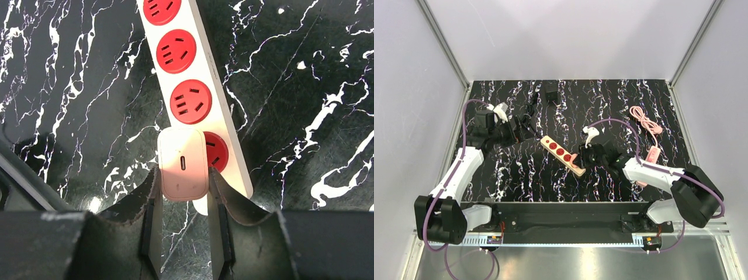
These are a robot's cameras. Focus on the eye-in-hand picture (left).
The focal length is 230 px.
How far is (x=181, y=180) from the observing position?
129 millimetres

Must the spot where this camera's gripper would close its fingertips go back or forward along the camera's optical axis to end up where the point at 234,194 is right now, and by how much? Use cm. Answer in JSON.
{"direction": "back", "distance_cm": 5.4}

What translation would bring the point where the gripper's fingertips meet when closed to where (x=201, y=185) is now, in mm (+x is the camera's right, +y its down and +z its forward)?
(9, 5, -21)

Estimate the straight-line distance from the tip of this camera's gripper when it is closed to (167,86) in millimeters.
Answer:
83

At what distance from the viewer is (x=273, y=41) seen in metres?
0.189

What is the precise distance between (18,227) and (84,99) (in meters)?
0.266

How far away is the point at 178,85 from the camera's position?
190mm

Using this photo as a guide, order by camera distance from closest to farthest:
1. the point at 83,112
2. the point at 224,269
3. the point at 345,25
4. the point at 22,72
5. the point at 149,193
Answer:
the point at 224,269
the point at 149,193
the point at 345,25
the point at 83,112
the point at 22,72

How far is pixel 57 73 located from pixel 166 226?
23.2 cm

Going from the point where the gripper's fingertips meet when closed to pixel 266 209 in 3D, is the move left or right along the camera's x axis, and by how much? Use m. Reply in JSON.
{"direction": "right", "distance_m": 0.068}

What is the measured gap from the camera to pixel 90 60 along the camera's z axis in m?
0.266

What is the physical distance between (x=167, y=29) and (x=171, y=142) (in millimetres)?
115

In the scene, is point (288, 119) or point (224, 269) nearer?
point (224, 269)

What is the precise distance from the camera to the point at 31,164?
31.2 cm

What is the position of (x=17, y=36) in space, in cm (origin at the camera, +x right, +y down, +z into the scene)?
(-24.0, -14.9, 31.5)

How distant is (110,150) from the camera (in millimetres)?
258

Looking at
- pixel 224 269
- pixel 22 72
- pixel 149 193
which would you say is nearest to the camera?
pixel 224 269

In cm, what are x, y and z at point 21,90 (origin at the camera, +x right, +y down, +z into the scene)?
(-23.3, -7.3, 31.5)

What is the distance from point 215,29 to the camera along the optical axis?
20.8 centimetres

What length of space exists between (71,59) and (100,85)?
0.056 meters

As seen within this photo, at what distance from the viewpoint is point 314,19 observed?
0.177 m

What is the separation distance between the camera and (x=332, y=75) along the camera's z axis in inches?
6.83

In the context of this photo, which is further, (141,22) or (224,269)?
(141,22)

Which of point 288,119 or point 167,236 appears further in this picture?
point 167,236

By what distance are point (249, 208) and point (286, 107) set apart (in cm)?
13.3

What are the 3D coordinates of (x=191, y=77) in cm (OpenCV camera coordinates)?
(0.2, -5.3, 18.6)

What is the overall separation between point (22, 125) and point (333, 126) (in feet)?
1.225
